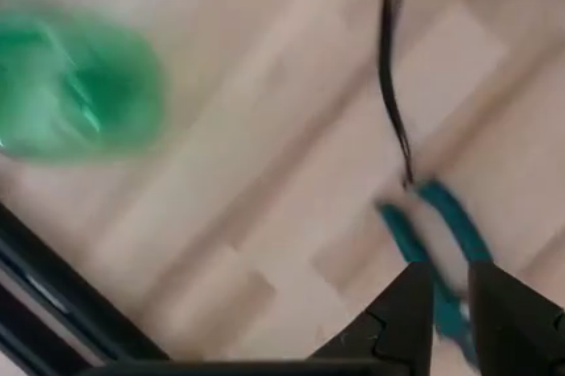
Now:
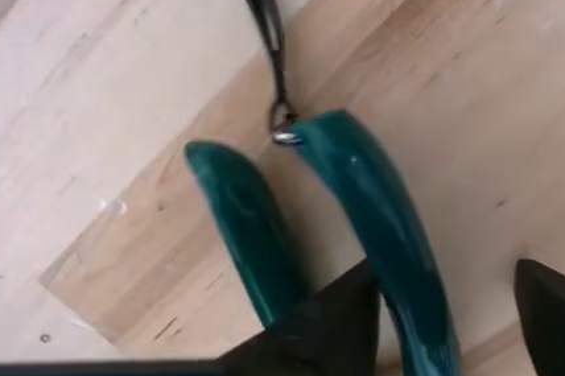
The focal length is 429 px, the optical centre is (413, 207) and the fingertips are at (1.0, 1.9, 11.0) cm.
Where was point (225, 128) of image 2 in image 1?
[384, 186]
